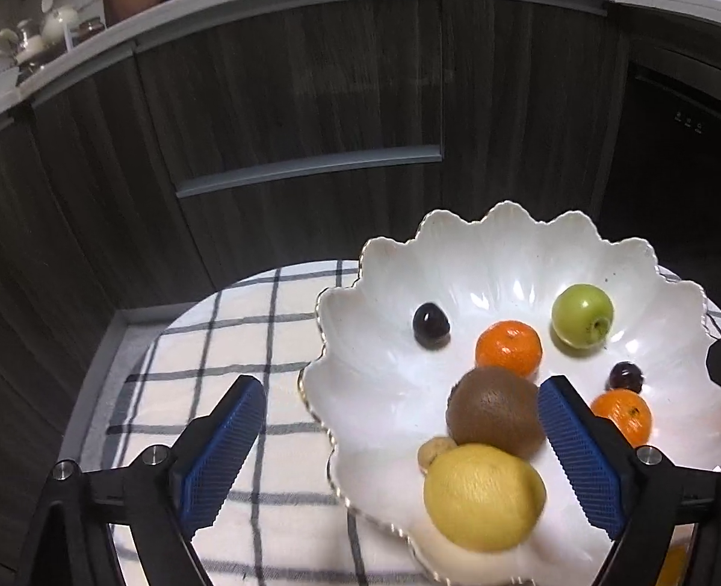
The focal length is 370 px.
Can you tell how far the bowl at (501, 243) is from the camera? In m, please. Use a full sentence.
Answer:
Along the camera's viewing axis, the bowl at (501, 243) is 0.294 metres out.
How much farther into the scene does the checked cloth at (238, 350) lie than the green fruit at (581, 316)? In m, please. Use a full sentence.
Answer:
Behind the green fruit at (581, 316), at a greater camera distance, sits the checked cloth at (238, 350), by 0.079 metres.
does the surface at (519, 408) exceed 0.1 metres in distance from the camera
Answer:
Yes
